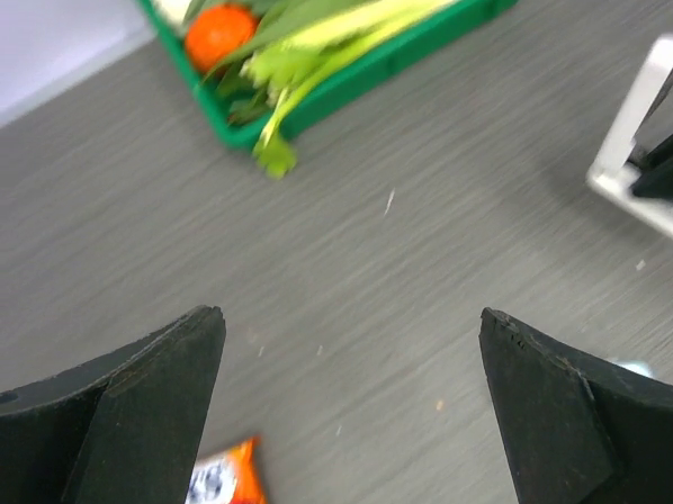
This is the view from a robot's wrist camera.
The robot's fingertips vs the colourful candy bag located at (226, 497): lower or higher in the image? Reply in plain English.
The robot's fingertips are higher in the image.
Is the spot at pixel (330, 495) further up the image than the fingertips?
No.
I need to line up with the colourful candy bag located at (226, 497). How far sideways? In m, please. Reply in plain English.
0.11 m to the left to line up with the colourful candy bag located at (226, 497).
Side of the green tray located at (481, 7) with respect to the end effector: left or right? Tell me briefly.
Right, no doubt.
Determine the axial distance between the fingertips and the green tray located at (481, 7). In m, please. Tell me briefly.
Around 0.39 m to go.
